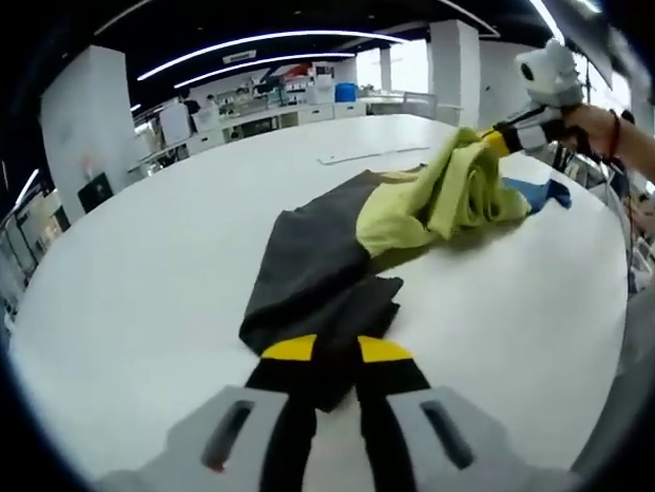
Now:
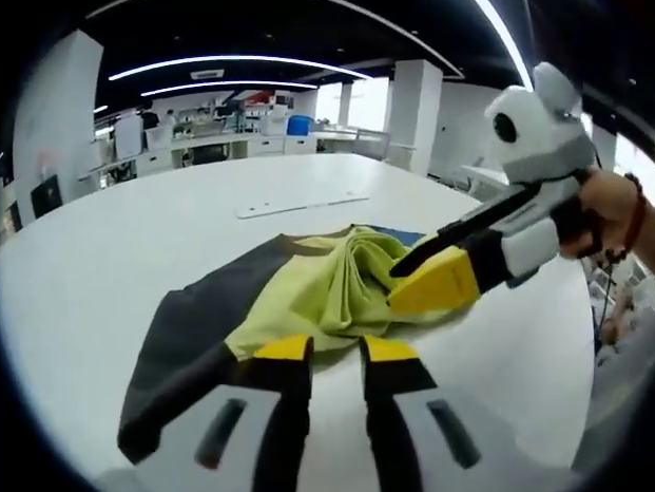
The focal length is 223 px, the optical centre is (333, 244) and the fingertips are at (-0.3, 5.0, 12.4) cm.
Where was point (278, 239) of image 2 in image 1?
[365, 173]
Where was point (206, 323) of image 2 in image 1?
[326, 229]
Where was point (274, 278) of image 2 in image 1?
[371, 197]
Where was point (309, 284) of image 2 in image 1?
[409, 194]
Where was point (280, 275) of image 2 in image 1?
[374, 195]
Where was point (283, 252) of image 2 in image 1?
[371, 182]
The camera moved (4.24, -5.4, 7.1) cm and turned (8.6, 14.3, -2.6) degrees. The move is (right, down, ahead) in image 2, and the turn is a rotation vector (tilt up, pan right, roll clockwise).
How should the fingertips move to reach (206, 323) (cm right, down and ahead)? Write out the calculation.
In image 1: (326, 229)
Lens distortion: too large to triangulate
Depth by eye: about 16.6 cm
Right of the camera: about -11.3 cm
Down from the camera: about 7.0 cm
From the fingertips = (right, down, depth) - fingertips = (-11.3, 7.0, 16.6) - (-0.3, 5.0, 12.4) = (-11.0, 2.0, 4.2) cm
If I closed now, would that point be between the fingertips? no
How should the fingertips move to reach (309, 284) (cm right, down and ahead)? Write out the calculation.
In image 1: (409, 194)
Lens distortion: too large to triangulate
Depth by eye: about 17.0 cm
Right of the camera = (x - centre x) * depth / focal length = (309 - 333) * 17.0 / 223 = -1.8 cm
Down from the camera = (y - centre y) * depth / focal length = (284 - 244) * 17.0 / 223 = 3.0 cm
From the fingertips = (right, down, depth) - fingertips = (-1.8, 3.0, 17.0) - (-0.3, 5.0, 12.4) = (-1.5, -2.0, 4.6) cm
If I closed now, would that point be between the fingertips? no
